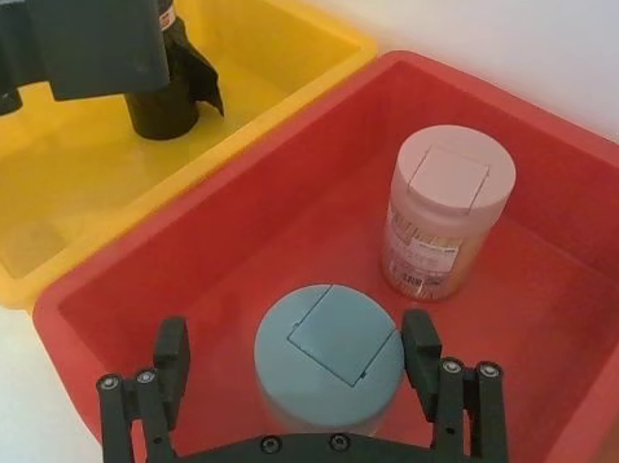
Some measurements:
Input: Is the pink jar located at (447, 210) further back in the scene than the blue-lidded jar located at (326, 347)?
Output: Yes.
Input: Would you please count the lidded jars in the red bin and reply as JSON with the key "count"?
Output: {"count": 2}
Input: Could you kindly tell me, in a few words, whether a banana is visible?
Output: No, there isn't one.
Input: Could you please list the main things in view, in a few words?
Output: Two lidded jars, red bin, yellow bin, dark cylindrical object, black gripper
